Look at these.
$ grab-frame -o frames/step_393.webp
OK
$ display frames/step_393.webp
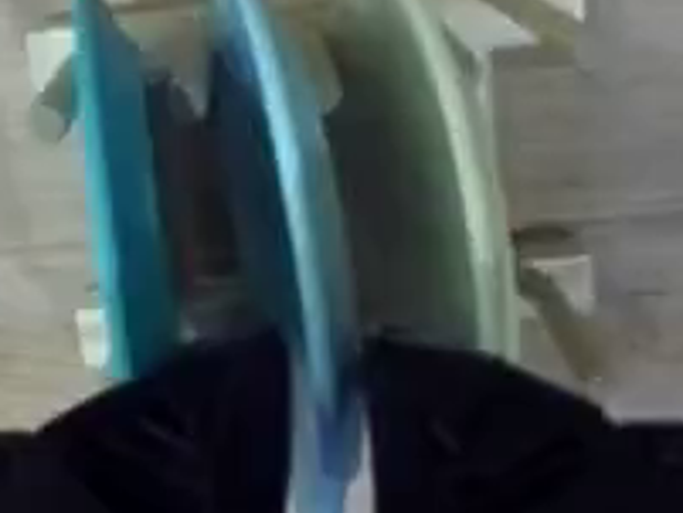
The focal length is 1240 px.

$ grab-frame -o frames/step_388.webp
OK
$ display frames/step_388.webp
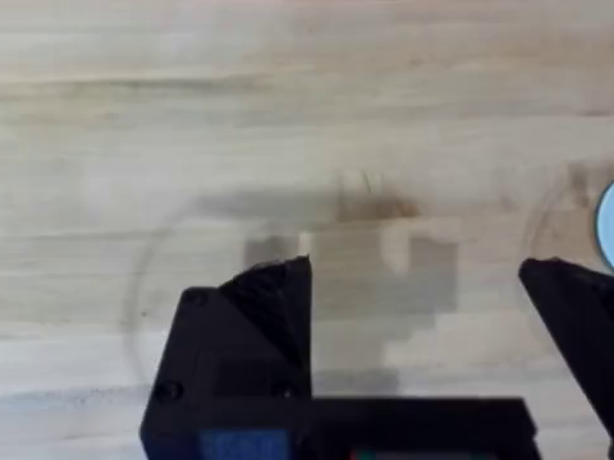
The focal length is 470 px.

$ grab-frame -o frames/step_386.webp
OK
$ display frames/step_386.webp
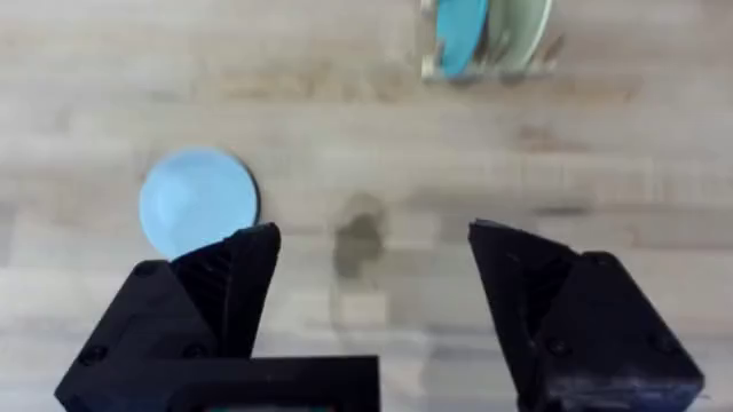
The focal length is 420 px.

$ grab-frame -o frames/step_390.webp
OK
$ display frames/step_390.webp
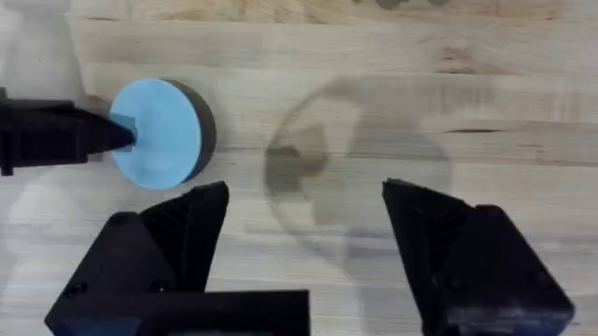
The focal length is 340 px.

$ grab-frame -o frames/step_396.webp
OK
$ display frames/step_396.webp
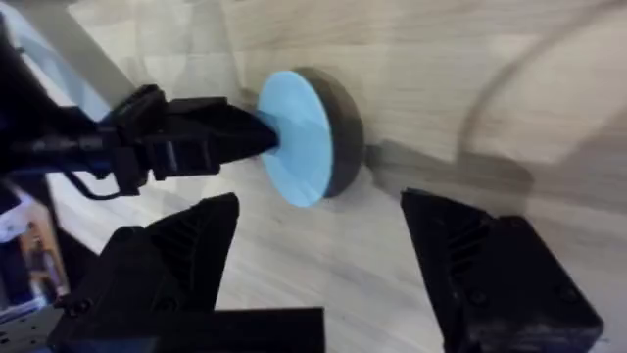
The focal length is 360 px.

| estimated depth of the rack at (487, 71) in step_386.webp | 40cm |
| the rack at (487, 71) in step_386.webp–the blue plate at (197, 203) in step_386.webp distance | 31cm |
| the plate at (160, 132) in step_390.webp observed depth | 35cm |
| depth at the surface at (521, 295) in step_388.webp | 43cm |
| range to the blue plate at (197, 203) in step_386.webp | 41cm |
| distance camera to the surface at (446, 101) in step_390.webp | 35cm |
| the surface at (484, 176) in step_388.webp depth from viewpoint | 43cm |
